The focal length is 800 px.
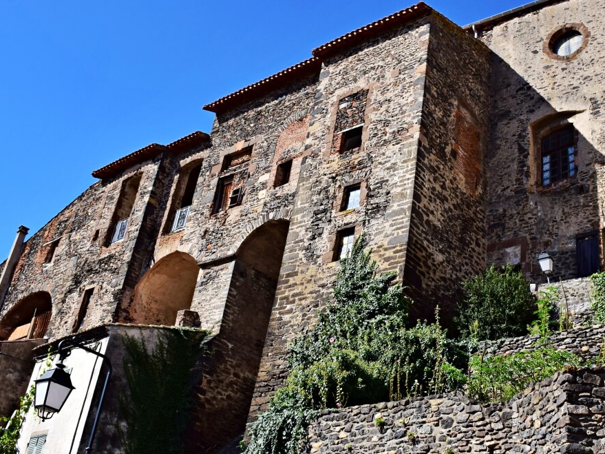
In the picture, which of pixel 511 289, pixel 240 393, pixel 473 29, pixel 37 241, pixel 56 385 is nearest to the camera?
pixel 56 385

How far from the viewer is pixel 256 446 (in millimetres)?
13597

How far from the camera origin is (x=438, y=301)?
17.1 metres

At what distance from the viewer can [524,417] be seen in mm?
9809

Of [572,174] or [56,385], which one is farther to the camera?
[572,174]

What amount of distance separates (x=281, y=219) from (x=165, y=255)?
5.26m

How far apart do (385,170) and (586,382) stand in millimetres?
9993

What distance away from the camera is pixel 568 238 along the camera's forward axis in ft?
58.9

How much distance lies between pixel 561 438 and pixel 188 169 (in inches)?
789

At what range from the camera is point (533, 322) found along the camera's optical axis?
15.8 meters

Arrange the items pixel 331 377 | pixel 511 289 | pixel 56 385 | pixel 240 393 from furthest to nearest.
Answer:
1. pixel 240 393
2. pixel 511 289
3. pixel 331 377
4. pixel 56 385

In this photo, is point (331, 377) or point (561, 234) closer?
point (331, 377)

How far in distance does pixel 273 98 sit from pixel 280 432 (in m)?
13.6

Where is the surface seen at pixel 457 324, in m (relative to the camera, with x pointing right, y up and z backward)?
(3.19, -2.00, -16.43)

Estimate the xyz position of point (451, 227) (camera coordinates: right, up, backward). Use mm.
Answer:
(3448, -20, -18451)

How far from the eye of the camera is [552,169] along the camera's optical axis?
19.5m

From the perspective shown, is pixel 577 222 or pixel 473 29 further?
pixel 473 29

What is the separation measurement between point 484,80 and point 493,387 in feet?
43.0

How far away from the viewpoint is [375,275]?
54.9ft

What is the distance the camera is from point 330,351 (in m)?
15.6

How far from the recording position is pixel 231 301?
2105cm

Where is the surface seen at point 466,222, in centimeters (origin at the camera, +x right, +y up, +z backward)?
(392, 9, -1901)

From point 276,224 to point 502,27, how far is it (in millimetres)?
8728
